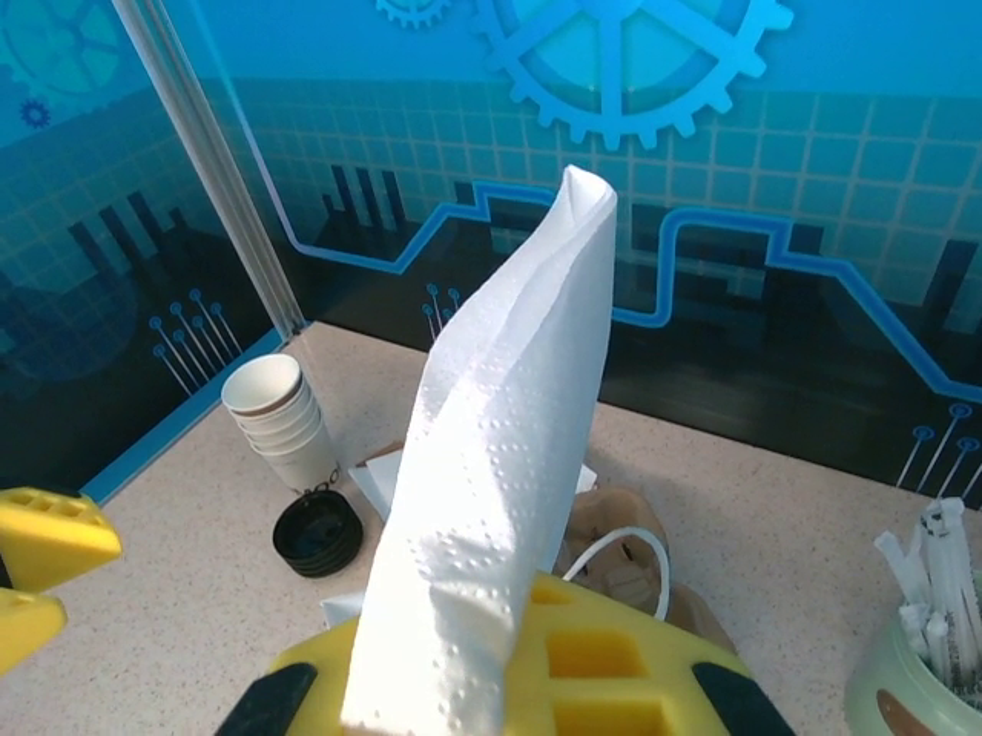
**Question:** To centre the loose black lid, which direction would be productive to pan, right or left?
**Answer:** Left.

**Question:** In photo terms, if a rope tied to the loose black lid is pulled rightwards, does the loose black lid move toward the centre or away from the centre?
**Answer:** Toward the centre.

